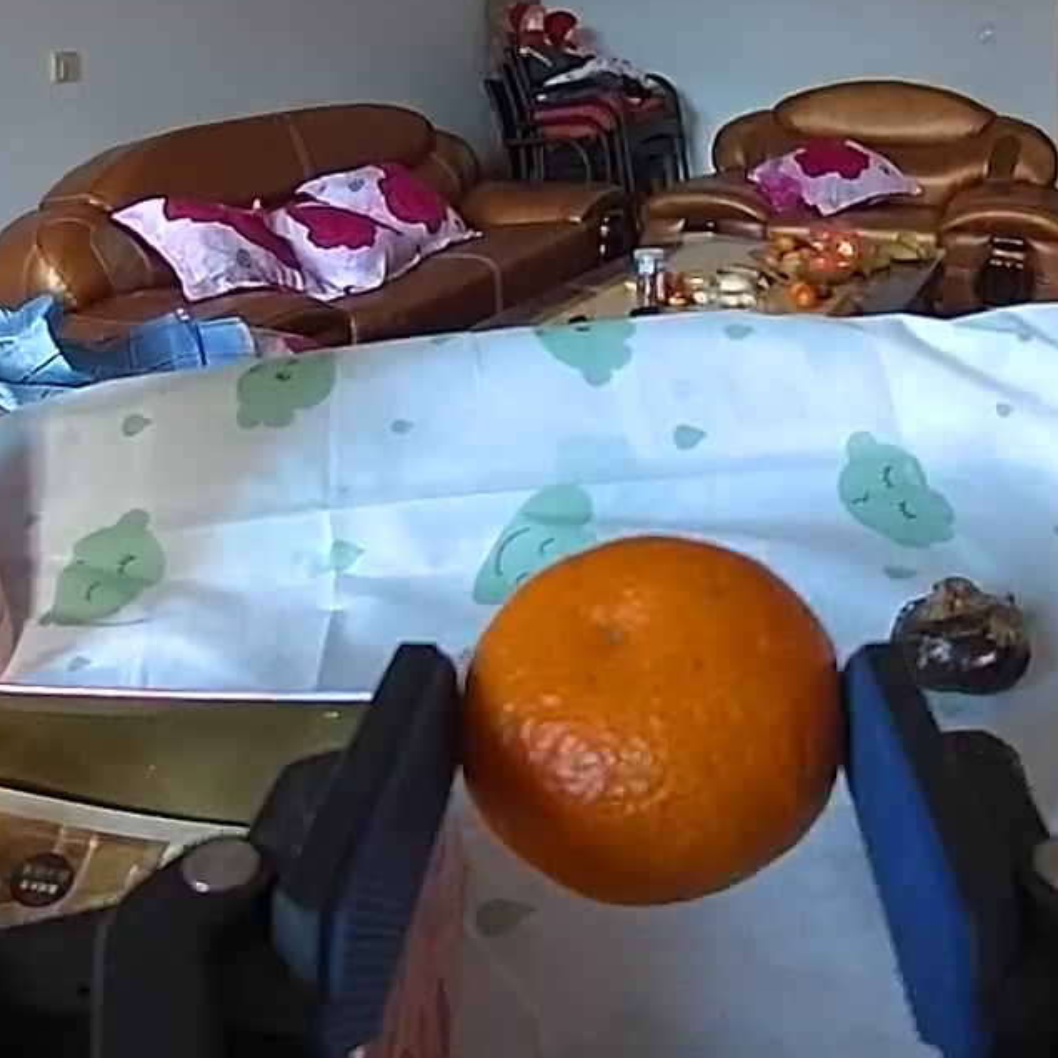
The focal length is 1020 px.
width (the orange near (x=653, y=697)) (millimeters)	43
